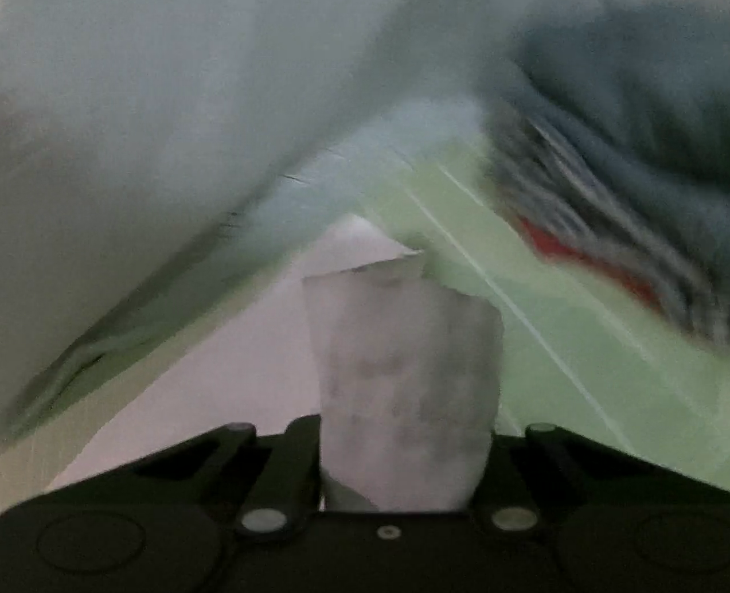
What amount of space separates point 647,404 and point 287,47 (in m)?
0.293

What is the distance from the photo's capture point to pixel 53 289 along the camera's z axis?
304 mm

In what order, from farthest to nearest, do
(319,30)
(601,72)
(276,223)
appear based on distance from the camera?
1. (276,223)
2. (319,30)
3. (601,72)

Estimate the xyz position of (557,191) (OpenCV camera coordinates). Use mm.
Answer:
(105, -58, 212)

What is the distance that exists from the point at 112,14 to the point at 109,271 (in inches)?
8.29

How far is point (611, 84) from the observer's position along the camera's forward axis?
168 mm

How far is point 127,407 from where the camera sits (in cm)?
31.5

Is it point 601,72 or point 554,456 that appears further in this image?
point 601,72

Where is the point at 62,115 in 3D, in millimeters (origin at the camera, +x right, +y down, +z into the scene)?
(-206, -119, 214)

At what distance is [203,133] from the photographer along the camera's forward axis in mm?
272

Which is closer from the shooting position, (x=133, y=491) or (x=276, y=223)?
(x=133, y=491)

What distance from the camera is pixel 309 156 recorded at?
325mm

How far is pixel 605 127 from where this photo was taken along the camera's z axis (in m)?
0.174

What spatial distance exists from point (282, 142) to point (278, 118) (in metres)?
0.021

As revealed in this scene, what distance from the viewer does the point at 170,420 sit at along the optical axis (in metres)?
0.281

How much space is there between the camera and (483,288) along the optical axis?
0.239 m

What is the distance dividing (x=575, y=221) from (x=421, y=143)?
0.586 ft
